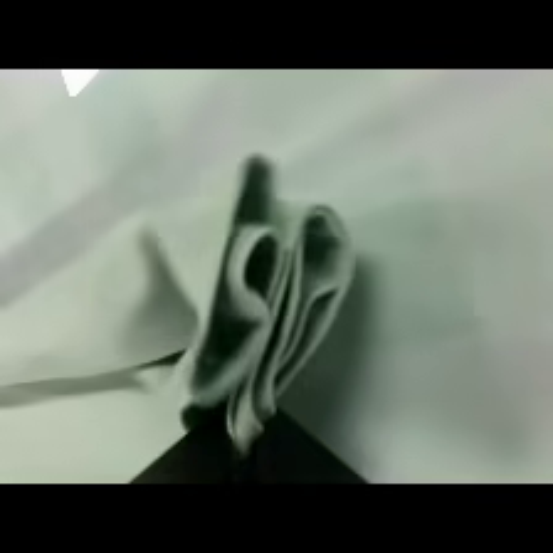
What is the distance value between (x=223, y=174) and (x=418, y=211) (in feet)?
0.22

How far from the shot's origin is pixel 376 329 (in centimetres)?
15.7

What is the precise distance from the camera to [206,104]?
0.18 metres

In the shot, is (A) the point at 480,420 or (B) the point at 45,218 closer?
(A) the point at 480,420

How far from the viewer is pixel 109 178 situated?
22.2cm

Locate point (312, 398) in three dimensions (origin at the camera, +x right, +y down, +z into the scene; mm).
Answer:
(23, 29, 179)

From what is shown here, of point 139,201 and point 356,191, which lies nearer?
point 356,191

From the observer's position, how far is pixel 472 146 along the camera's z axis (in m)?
0.12

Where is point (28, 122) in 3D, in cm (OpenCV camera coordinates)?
(-9.0, -7.9, 24.2)

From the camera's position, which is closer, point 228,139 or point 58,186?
point 228,139

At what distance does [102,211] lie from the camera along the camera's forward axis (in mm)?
228

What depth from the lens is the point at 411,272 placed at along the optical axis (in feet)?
0.47

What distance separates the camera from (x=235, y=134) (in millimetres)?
174

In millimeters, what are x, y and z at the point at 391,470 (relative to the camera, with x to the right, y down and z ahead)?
(44, 47, 163)

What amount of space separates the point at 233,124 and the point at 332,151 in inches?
1.47

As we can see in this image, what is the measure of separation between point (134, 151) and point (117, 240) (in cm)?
3.6

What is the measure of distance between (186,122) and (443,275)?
9.8 centimetres

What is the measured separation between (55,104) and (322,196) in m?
0.13

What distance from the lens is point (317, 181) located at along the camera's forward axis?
0.16 meters

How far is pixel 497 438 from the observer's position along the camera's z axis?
0.14 m

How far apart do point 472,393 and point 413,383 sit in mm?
16
